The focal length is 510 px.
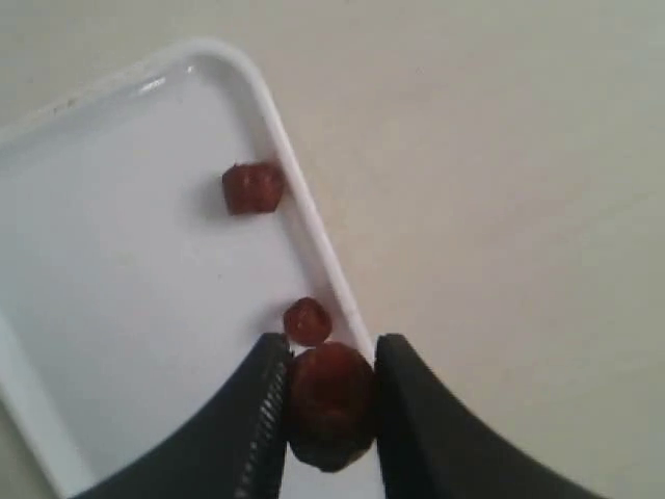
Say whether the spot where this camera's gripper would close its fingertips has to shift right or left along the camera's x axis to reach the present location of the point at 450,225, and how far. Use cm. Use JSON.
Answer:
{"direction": "right", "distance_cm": 5.9}

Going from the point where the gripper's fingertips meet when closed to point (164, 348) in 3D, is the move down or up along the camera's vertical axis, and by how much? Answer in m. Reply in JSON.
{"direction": "down", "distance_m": 0.031}

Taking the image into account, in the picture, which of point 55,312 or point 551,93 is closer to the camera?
point 551,93

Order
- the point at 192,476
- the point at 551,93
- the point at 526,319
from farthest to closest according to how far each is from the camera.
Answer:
the point at 526,319 → the point at 551,93 → the point at 192,476

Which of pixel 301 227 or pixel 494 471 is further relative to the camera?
pixel 301 227

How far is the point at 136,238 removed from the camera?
0.258m

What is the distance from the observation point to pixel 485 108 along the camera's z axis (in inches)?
9.30

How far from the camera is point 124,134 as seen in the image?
0.810 feet

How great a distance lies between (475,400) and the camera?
0.267 meters

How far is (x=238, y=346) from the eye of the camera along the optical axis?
268 mm

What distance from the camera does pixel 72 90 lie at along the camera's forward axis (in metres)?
0.245

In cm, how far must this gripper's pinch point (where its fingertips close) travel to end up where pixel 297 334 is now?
13.2

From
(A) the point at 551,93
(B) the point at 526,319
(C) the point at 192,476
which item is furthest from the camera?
(B) the point at 526,319

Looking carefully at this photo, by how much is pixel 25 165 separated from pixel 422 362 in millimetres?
233

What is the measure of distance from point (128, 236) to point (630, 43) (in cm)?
25.0

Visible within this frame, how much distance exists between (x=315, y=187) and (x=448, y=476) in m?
0.192

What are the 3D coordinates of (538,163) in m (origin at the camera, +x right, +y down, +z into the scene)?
(0.097, -0.031, 0.240)

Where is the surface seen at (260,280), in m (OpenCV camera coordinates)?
(-0.036, 0.026, 0.259)

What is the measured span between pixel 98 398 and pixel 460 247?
8.20 inches

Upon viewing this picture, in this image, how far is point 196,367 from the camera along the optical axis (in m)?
0.272

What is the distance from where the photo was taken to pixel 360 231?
252 mm

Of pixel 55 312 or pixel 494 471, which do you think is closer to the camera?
pixel 494 471

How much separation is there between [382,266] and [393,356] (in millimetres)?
153

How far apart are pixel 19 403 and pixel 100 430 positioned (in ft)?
0.146

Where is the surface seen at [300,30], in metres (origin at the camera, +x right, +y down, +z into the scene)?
(-0.014, -0.091, 0.234)

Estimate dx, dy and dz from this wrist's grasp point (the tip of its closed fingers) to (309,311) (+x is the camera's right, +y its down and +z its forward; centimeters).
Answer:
(-1.0, 0.7, 12.6)

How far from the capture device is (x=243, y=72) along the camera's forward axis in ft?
0.752
